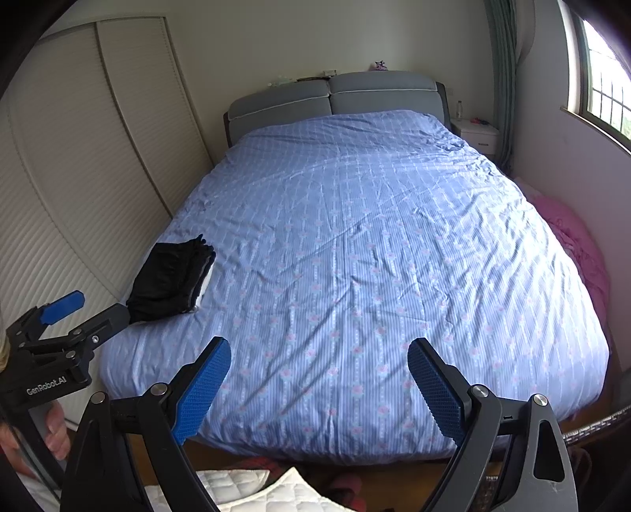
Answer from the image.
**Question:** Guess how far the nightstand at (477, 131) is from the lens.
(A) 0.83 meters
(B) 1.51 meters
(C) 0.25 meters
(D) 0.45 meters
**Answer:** B

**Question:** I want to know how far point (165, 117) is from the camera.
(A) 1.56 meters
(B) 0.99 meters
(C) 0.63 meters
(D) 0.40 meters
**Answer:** A

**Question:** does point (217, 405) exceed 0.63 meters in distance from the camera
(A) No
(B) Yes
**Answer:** A

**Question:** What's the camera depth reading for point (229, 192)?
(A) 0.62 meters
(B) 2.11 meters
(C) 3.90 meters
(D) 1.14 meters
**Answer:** D

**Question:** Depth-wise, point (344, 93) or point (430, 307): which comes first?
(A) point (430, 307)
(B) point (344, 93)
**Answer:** A

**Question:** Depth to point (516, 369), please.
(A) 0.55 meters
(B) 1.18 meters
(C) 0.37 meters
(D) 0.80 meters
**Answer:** C

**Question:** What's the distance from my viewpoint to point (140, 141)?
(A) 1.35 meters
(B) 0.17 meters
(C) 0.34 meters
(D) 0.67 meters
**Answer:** A

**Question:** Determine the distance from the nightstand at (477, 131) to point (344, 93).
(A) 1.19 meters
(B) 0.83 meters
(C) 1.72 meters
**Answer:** A

